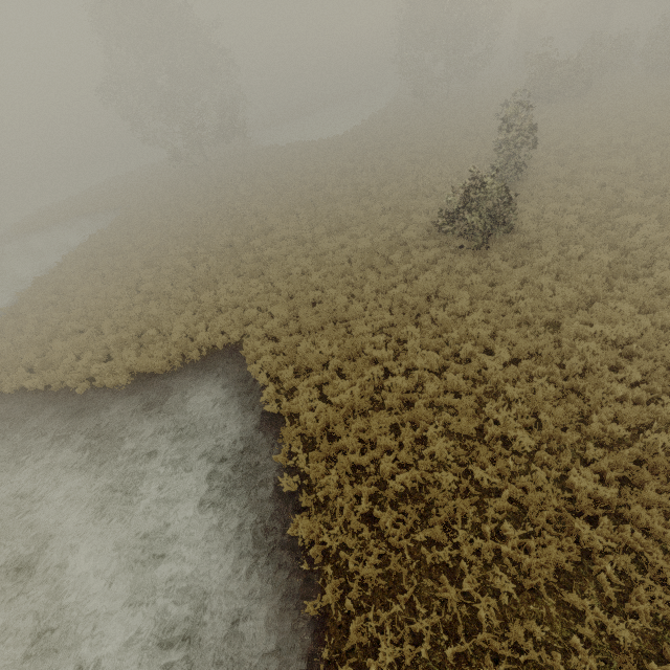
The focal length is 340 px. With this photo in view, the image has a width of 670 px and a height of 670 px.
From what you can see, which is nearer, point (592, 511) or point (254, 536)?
point (592, 511)

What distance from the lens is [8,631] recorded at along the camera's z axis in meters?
7.48

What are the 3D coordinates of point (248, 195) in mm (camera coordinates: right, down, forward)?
(-7255, -11740, 28141)

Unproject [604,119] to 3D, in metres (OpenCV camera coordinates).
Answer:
(18.34, -14.64, 22.80)

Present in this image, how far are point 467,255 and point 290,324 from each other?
7.42 meters

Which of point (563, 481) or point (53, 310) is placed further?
point (53, 310)

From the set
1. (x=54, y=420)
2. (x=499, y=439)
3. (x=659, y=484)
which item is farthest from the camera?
(x=54, y=420)

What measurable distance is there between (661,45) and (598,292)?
3362 centimetres

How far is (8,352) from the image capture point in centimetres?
1559

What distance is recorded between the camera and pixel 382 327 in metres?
12.2

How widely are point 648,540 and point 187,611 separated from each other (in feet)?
29.2

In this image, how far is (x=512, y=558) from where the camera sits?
631 centimetres

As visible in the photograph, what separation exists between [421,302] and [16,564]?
1370 cm

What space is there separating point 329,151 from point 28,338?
2932 centimetres

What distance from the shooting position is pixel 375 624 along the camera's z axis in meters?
5.68

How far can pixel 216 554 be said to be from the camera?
7.67 metres

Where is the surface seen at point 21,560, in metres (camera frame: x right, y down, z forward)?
(-8.08, 5.81, 8.63)

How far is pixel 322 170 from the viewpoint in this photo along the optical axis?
28156 mm

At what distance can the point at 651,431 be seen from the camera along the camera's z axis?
7512 mm

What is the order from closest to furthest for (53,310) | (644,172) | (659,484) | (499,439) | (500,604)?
(500,604), (659,484), (499,439), (644,172), (53,310)

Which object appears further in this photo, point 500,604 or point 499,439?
point 499,439
